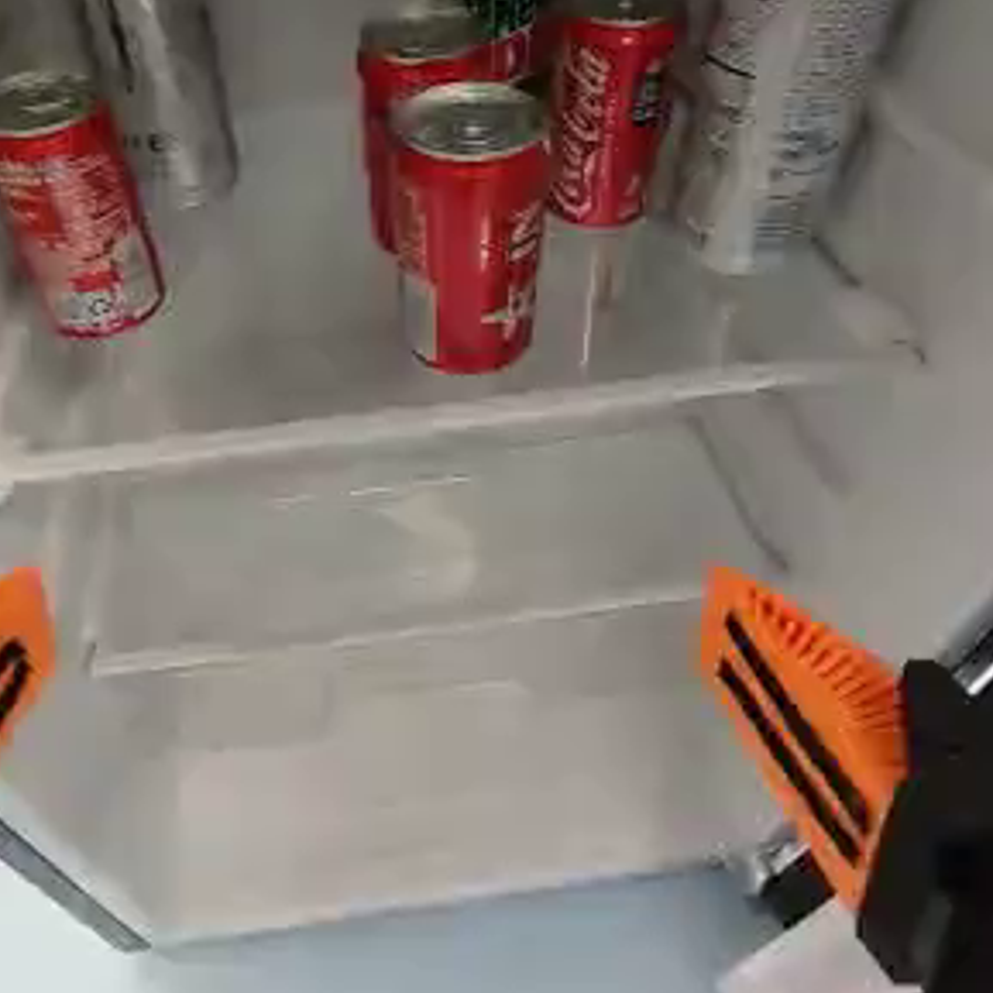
If the picture were mirrored vertically, on which side of the tall light can near (805, 63) would the separate red can near (67, 207) show up, right or left?
left

For a viewer looking at a mirror reflection of this photo, which item sits on the left-hand side, the silver can near (142, 29) or the tall light can near (805, 63)?
the tall light can

Moving the silver can near (142, 29) away from the photo's centre by pulling: which side is the puller on, left or right?
left

